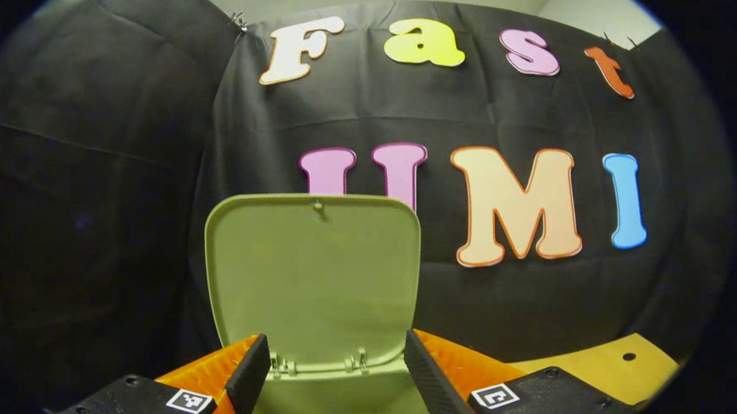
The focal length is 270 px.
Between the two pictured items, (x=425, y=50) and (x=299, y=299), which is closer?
(x=299, y=299)

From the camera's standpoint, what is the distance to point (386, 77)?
63.4 cm

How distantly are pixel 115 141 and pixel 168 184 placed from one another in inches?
8.01

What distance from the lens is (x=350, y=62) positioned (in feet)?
2.15

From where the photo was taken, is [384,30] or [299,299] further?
[384,30]

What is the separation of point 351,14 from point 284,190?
2.351 ft

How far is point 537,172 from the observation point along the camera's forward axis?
0.54m

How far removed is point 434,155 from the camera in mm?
591

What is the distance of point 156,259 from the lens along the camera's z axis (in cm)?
47.7

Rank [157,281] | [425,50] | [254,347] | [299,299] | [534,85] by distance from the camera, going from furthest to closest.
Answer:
1. [425,50]
2. [534,85]
3. [157,281]
4. [299,299]
5. [254,347]

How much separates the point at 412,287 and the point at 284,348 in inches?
5.51

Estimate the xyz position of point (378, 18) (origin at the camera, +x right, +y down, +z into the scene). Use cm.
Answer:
(5.6, -69.4, 66.5)

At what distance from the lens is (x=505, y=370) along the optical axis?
83 mm

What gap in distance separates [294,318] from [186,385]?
150 mm

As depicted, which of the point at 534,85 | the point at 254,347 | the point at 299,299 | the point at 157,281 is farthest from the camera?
the point at 534,85

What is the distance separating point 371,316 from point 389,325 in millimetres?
25

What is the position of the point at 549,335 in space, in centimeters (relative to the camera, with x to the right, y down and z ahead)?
(47.8, 36.1, 49.1)

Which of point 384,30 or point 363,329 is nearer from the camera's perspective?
point 363,329

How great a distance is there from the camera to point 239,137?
26.39 inches

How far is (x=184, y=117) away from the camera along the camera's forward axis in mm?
546

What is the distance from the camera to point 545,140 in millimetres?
544

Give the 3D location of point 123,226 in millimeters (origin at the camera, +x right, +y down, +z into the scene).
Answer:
(-501, 40, 377)

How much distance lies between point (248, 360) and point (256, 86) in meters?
0.82
